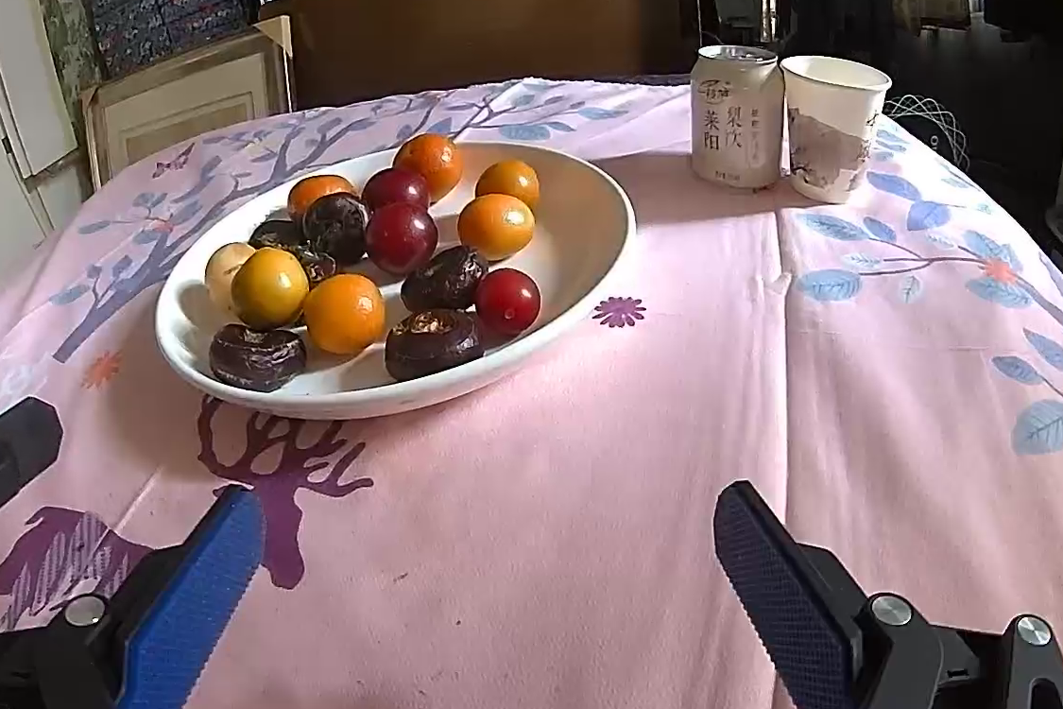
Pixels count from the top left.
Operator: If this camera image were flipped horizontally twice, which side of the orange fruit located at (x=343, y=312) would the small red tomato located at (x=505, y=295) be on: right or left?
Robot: right
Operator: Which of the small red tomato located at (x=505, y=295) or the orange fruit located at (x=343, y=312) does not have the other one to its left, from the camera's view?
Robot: the orange fruit
